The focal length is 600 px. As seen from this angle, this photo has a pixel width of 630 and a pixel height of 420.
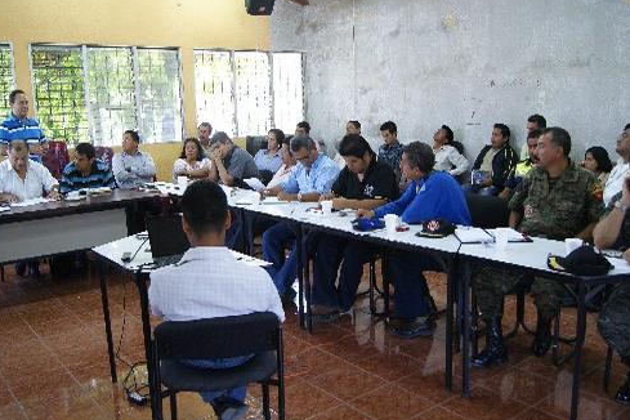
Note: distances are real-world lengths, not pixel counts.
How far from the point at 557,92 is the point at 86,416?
216 inches

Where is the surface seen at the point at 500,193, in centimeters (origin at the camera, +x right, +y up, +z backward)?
(203, 18, -646)

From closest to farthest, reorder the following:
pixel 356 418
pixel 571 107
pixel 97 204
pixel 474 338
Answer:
pixel 356 418 → pixel 474 338 → pixel 97 204 → pixel 571 107

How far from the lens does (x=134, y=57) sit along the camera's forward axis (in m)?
8.39

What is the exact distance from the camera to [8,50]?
751cm

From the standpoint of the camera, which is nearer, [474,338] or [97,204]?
[474,338]

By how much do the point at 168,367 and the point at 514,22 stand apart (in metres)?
5.83

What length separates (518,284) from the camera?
333 centimetres

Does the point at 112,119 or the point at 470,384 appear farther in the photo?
the point at 112,119

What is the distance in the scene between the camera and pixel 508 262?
270 cm

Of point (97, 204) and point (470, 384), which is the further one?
point (97, 204)

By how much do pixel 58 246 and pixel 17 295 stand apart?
0.52 metres

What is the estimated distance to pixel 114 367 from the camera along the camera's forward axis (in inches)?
131

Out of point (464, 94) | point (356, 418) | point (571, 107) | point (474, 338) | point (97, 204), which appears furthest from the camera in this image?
point (464, 94)

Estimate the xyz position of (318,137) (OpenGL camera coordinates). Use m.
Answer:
(0.07, 1.21, -9.95)

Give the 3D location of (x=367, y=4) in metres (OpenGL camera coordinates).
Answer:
(0.76, 2.95, -8.59)

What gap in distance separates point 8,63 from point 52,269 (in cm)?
344

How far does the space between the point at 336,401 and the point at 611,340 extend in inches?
54.1

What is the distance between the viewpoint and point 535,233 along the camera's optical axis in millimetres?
3454

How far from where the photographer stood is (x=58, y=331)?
4.13 metres

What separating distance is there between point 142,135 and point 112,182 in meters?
2.86

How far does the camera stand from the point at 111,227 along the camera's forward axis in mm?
5350

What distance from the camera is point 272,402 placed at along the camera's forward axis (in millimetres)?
3063
